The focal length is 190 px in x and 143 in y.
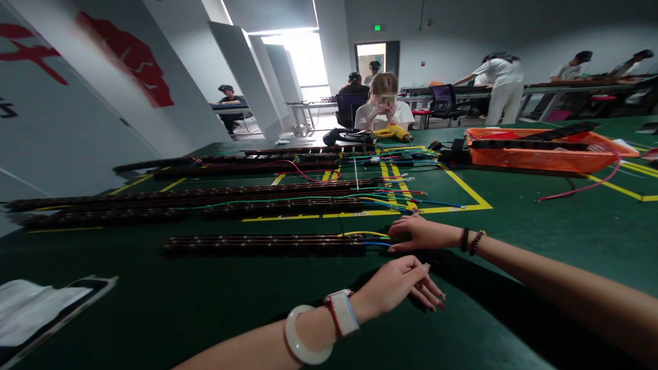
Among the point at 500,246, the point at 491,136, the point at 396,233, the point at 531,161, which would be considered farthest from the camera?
the point at 491,136

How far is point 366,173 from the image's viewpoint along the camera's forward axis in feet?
2.21

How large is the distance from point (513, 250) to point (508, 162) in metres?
0.53

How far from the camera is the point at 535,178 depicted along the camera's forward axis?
1.613ft

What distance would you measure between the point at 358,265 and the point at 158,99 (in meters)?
1.69

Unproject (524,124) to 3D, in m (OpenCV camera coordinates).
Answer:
(3.015, -1.245, 2.458)

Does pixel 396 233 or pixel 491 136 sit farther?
pixel 491 136

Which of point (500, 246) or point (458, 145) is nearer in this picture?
point (500, 246)

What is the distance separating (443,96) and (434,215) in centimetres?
286.7

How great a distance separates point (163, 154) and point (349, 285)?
54.86 inches

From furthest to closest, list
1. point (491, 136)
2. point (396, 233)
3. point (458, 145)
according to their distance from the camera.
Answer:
point (458, 145)
point (491, 136)
point (396, 233)

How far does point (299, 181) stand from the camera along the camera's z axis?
0.66 metres

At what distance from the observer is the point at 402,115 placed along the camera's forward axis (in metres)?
1.26

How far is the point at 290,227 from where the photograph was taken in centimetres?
45.7

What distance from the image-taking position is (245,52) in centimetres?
235.8

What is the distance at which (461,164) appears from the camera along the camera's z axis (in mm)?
617

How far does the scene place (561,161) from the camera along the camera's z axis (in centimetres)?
48.4

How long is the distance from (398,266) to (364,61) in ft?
26.19

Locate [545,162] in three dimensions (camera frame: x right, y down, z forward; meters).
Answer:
(0.696, -0.098, 0.504)

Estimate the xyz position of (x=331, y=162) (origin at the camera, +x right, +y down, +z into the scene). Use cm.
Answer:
(1.5, -11.4, 73.8)

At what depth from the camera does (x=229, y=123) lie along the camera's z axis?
4261mm

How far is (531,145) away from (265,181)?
0.88 m
